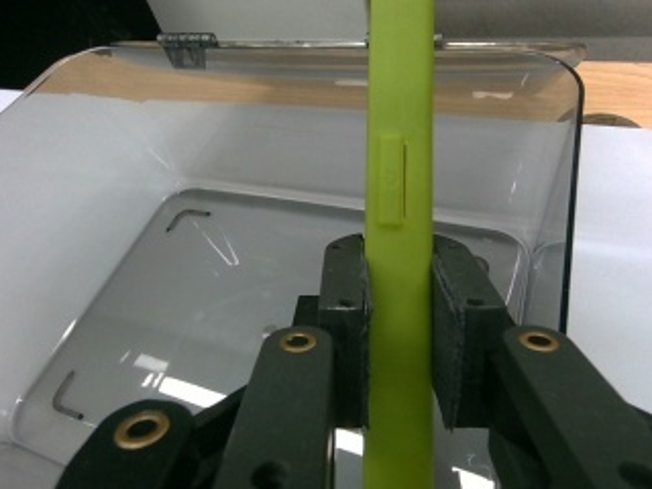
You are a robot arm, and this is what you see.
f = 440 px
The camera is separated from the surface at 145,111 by 25 cm.
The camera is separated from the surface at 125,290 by 26 cm.
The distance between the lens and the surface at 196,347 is 22 cm.
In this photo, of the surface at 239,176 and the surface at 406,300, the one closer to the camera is the surface at 406,300.
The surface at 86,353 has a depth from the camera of 24 cm.
